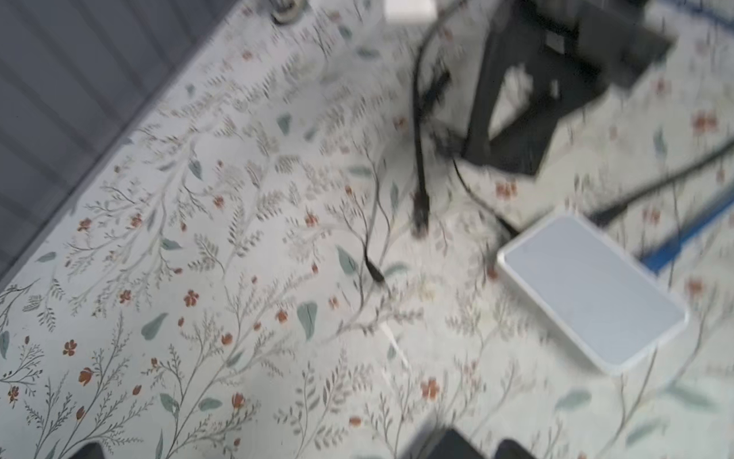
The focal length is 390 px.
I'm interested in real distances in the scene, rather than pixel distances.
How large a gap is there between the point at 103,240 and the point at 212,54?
0.29 m

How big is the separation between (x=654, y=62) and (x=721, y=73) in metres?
0.26

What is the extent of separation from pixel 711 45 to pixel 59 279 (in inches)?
27.48

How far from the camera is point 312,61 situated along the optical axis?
0.49 m

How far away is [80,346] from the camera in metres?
0.35

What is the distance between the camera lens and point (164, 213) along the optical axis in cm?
41.8

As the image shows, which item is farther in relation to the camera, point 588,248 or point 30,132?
point 30,132

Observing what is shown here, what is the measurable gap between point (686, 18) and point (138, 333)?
1.995ft

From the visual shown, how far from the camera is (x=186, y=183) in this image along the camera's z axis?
434mm

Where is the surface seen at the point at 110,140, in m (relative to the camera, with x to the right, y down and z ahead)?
(-0.371, -0.121, 0.505)

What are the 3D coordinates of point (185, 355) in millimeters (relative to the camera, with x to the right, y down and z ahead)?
(-173, 112, 339)

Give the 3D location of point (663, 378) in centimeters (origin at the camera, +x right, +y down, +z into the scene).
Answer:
(19.6, 9.5, 30.0)

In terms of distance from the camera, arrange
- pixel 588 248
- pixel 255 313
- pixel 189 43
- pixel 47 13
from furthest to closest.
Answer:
1. pixel 189 43
2. pixel 47 13
3. pixel 255 313
4. pixel 588 248

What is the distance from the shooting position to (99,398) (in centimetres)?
32.7

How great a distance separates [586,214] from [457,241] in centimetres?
10.3

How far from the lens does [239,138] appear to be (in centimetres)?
45.4

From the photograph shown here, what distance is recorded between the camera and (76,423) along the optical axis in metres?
0.32

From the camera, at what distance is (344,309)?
1.129 ft

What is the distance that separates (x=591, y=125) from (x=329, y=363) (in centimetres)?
31.1

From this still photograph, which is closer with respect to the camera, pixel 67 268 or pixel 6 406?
pixel 6 406

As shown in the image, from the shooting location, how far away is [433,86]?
1.428ft

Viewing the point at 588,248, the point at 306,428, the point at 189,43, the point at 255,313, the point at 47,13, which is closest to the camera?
the point at 306,428

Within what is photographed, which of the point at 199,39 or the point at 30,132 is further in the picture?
the point at 199,39
